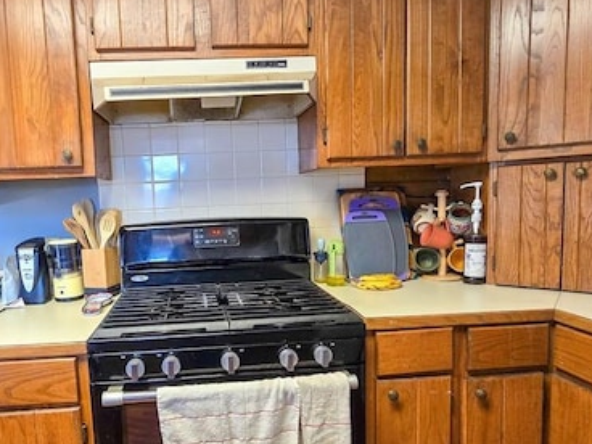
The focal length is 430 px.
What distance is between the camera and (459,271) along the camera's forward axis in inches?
72.7

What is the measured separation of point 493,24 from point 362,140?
595 millimetres

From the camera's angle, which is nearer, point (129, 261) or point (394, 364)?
point (394, 364)

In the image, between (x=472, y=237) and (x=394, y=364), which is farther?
(x=472, y=237)

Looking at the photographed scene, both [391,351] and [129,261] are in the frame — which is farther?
[129,261]

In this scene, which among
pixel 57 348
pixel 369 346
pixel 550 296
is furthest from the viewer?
pixel 550 296

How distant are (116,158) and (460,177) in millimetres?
1430

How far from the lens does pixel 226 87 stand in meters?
1.41

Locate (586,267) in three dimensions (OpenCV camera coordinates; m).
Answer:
(0.93, 0.16, 1.59)

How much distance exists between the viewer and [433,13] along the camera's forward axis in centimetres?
166

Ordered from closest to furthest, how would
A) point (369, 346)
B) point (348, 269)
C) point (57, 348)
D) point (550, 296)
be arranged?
point (57, 348) < point (369, 346) < point (550, 296) < point (348, 269)

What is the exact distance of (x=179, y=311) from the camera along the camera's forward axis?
1.29 meters

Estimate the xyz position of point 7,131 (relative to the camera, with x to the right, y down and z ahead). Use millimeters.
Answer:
(-993, -313, 1371)

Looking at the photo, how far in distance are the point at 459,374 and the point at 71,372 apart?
113 centimetres

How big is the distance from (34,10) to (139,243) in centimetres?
86

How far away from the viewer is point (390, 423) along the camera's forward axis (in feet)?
4.34

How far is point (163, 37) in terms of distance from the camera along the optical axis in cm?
146

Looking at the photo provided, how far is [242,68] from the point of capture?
4.83 feet

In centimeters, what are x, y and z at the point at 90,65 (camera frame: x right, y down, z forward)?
(-70, -53, 141)

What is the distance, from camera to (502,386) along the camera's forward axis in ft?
4.56

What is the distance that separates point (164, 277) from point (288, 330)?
65 cm

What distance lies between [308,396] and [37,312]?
942 mm

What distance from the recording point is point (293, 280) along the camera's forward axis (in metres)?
1.72
